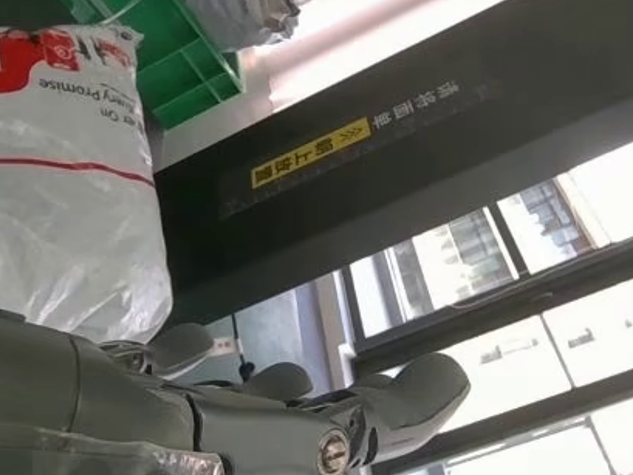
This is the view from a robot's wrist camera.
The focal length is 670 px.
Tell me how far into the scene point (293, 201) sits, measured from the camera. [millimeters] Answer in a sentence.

The depth of point (293, 201) is 467 millimetres.

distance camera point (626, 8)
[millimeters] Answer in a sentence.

From where the picture was taken, point (626, 8) is about 425 millimetres away.

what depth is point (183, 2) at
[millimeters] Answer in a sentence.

The depth of point (183, 2) is 649 millimetres.

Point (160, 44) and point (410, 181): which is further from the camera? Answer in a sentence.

Of point (160, 44) and point (410, 181), the camera is farther from point (160, 44).

